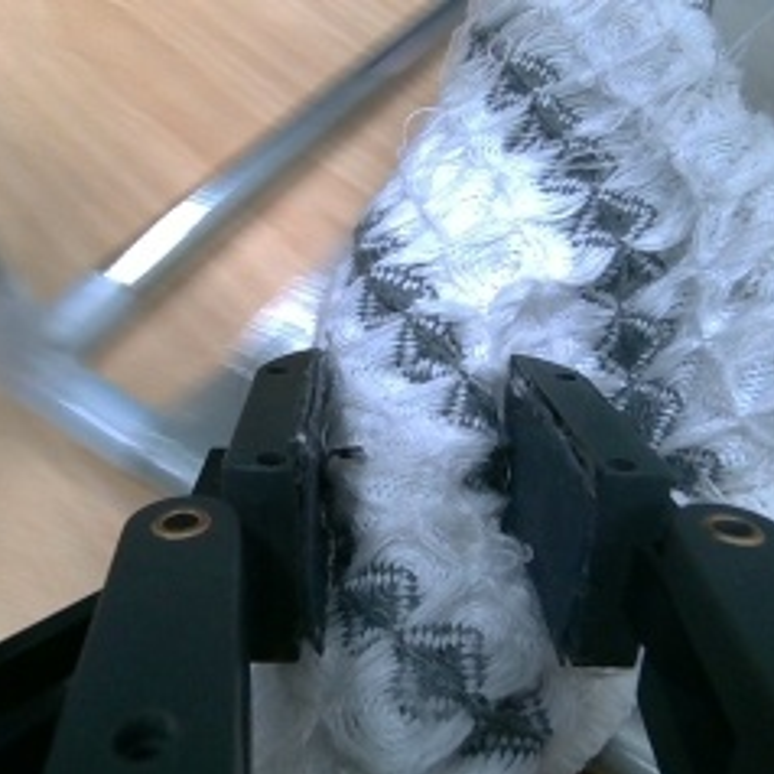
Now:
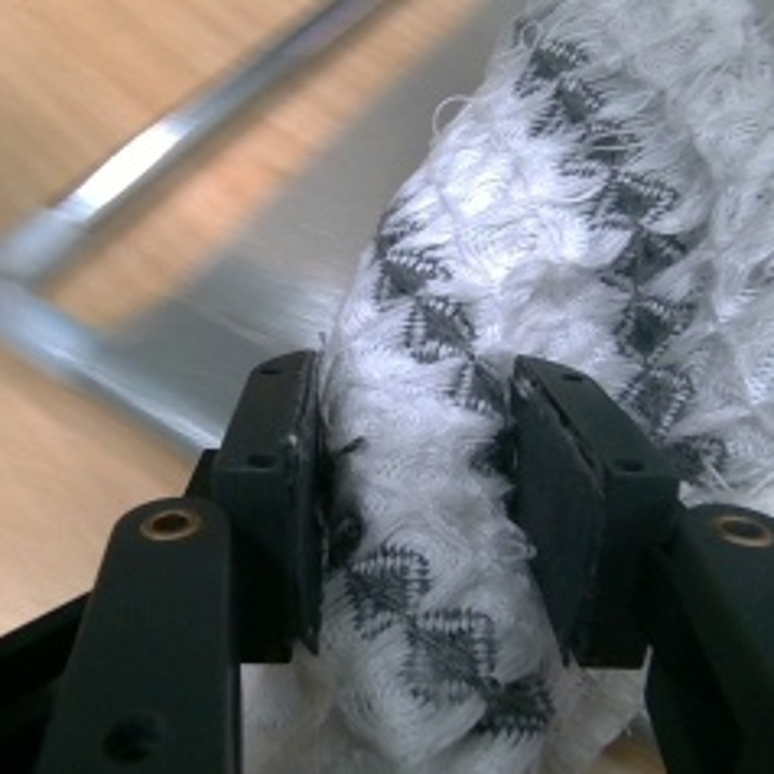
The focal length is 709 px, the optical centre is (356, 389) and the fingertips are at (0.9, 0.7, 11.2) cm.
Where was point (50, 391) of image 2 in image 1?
[100, 470]
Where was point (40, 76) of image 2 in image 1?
[90, 118]
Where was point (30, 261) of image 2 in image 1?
[80, 329]
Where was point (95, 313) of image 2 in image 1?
[150, 384]
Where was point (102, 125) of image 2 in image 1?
[158, 173]
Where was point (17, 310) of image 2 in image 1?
[67, 384]
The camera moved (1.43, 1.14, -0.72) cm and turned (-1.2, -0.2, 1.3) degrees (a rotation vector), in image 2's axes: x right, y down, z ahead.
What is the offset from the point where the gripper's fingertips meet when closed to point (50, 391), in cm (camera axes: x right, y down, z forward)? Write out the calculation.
Match in image 1: (100, 470)
Lens distortion: small
Corrected for the turn = (100, 470) rotated by (1.2, 0.2, -1.3) degrees = (105, 461)
Shift in y = 461 − 391 = 70 px
Pixels from centre = 461 − 389 = 72 px
Depth = (focal length × move down − pixels from centre × move ahead) ÷ shift = (709 × 1.14 − 72 × (-0.72)) ÷ 70 = (808.26 − (-51.84)) ÷ 70 = 860.1 ÷ 70 = 12.3 cm
Right of the camera = (x − centre x) × depth ÷ focal length = (50 − 356) × 12.3 ÷ 709 = -5.3 cm
Down from the camera = (y − centre y) × depth ÷ focal length = (391 − 389) × 12.3 ÷ 709 = 0.0 cm
Offset = (right, down, depth) − fingertips = (-5.3, 0.0, 12.3) − (0.9, 0.7, 11.2) = (-6.2, -0.7, 1.1) cm
Would closing now pinch that exact spot? no
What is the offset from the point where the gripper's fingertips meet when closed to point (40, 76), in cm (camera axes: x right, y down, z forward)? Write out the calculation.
Match in image 1: (90, 118)
Lens distortion: small
Corrected for the turn = (90, 118) rotated by (1.2, 0.2, -1.3) degrees = (84, 107)
Shift in x = 84 − 40 = 44 px
Pixels from centre = 84 − 356 = -272 px
Depth = (focal length × move right − pixels from centre × move ahead) ÷ shift = (709 × 1.43 − (-272) × (-0.72)) ÷ 44 = (1013.87 − 195.84) ÷ 44 = 818.03 ÷ 44 = 18.6 cm
Right of the camera = (x − centre x) × depth ÷ focal length = (40 − 356) × 18.6 ÷ 709 = -8.3 cm
Down from the camera = (y − centre y) × depth ÷ focal length = (76 − 389) × 18.6 ÷ 709 = -8.2 cm
Offset = (right, down, depth) − fingertips = (-8.3, -8.2, 18.6) − (0.9, 0.7, 11.2) = (-9.2, -8.9, 7.4) cm
Would closing now pinch that exact spot? no
